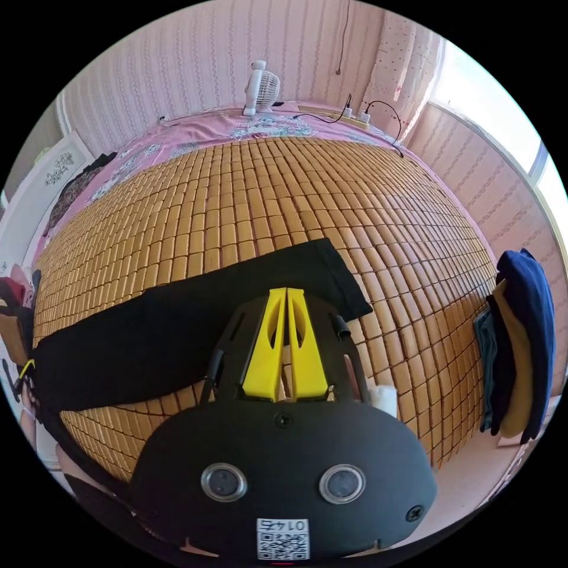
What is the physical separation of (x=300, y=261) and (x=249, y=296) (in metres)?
0.07

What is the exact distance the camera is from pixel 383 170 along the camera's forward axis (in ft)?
1.04

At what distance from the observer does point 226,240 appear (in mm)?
210

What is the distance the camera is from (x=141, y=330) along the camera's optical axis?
152 millimetres

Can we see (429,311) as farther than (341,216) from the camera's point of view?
No

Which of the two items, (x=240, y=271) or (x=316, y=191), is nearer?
(x=240, y=271)

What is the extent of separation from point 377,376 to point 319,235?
0.19 metres

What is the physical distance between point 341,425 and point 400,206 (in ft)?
1.22

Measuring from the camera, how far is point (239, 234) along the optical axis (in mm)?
214

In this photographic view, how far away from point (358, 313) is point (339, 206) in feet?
0.58

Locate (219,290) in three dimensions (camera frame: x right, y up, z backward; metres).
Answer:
(-0.073, 0.000, -0.176)

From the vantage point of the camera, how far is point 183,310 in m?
0.17

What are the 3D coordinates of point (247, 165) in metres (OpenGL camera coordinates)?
(-0.081, 0.264, -0.288)

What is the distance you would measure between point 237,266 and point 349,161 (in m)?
0.38

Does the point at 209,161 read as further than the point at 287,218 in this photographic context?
Yes

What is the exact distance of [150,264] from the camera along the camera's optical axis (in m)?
0.19

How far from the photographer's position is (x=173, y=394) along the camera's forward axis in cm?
13.4

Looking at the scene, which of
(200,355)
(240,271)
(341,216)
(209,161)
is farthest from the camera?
(209,161)

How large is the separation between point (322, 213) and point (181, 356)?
0.868 feet

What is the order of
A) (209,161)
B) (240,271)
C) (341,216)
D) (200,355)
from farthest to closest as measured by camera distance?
1. (209,161)
2. (341,216)
3. (240,271)
4. (200,355)

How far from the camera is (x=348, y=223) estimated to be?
0.23 metres

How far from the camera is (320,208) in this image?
0.24 metres

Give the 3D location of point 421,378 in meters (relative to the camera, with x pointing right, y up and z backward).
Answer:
(0.167, -0.107, -0.145)
